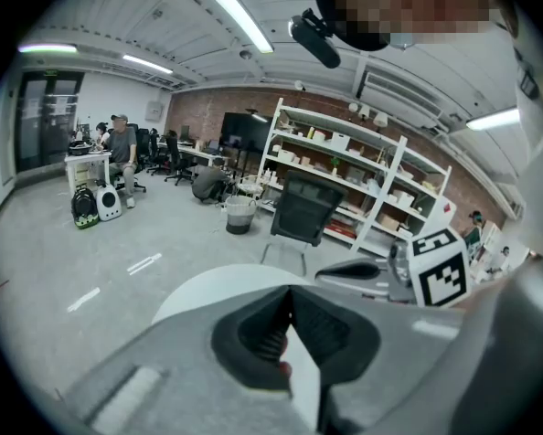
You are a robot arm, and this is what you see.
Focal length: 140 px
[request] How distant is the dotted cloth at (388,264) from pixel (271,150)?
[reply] not in the image
[request] Locate an office chair and estimate the distance from the camera (m).
[reply] (302,215), 1.09 m
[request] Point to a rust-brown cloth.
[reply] rust-brown cloth not found
